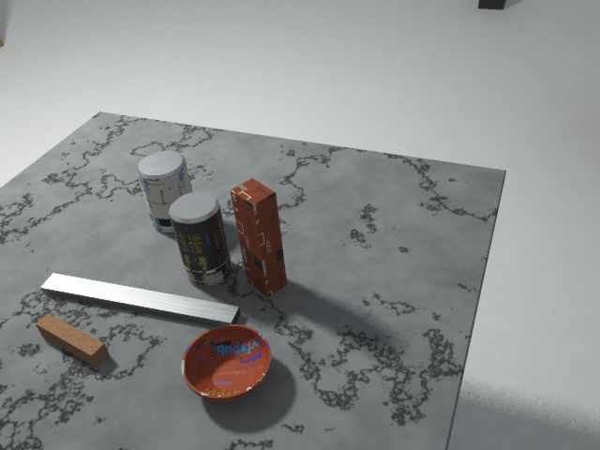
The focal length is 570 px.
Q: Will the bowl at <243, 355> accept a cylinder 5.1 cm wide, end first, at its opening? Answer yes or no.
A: Yes.
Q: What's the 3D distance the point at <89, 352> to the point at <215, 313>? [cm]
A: 15.9
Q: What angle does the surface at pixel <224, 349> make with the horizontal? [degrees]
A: 35
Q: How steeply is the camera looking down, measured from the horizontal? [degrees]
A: 39
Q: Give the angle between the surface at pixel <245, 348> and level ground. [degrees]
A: 37
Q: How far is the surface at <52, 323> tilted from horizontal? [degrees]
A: 0
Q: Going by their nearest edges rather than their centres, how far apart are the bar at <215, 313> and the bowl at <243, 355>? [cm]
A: 2.2
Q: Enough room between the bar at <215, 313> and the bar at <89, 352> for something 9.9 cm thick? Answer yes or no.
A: No.
